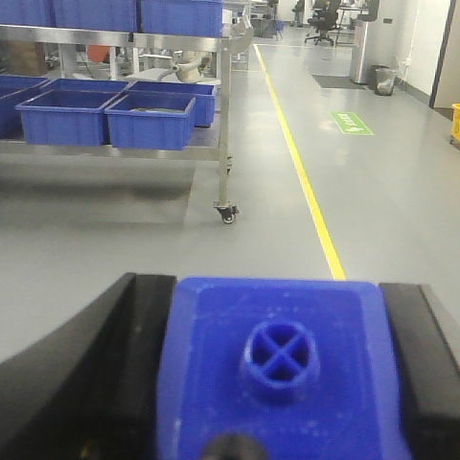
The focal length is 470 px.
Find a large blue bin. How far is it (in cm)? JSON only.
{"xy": [57, 117], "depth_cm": 182.6}
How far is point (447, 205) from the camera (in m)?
2.663
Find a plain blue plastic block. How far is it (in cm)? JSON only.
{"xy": [281, 363], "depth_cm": 7.8}
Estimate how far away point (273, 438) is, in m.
0.073
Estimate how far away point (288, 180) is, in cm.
283.9
